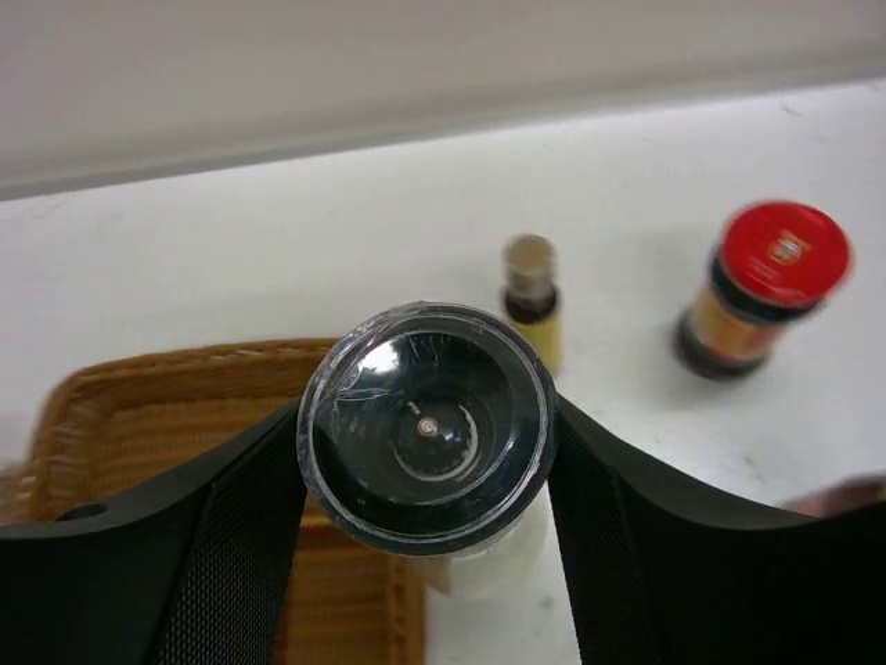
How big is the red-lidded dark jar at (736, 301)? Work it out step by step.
True span ~ 13.6 cm
Opposite edges: (681, 357), (824, 214)
Apparent span = sqrt((824 - 681)**2 + (357 - 214)**2) = 202 px
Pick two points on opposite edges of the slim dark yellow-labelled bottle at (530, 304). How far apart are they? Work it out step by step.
True span ~ 3.5 cm
Opposite edges: (504, 305), (560, 303)
Apparent span = sqrt((560 - 504)**2 + (305 - 303)**2) = 56 px
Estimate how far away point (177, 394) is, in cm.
44.6
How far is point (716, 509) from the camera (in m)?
0.072
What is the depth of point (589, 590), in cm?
10.3
